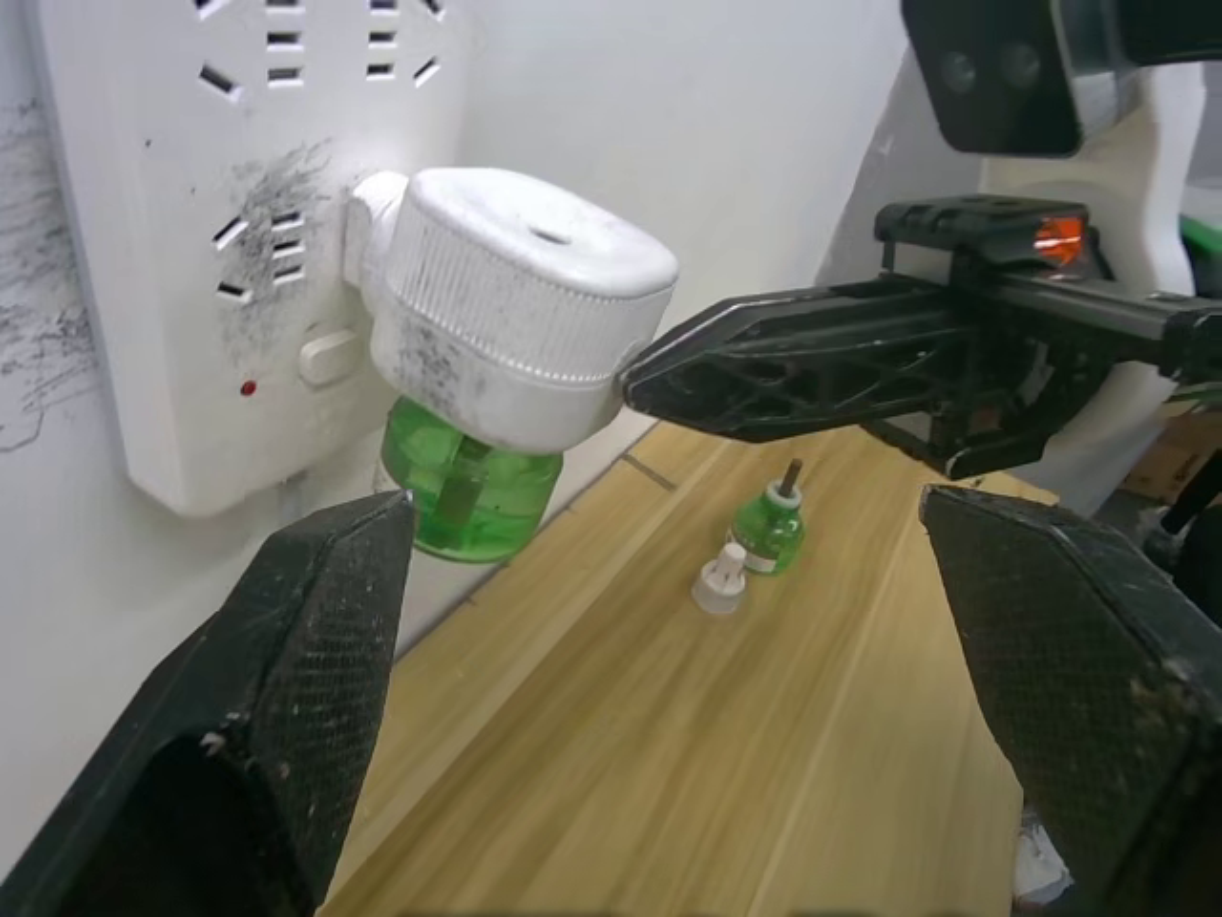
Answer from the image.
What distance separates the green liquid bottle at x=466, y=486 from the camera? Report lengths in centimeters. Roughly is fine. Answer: Approx. 14 cm.
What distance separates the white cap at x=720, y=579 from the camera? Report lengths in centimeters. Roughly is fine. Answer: Approx. 42 cm.
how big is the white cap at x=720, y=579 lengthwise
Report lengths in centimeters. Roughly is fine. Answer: Approx. 4 cm.
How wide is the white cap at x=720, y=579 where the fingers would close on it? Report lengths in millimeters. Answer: Approx. 26 mm.
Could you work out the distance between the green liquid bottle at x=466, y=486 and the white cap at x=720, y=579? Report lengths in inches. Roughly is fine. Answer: Approx. 12 in.
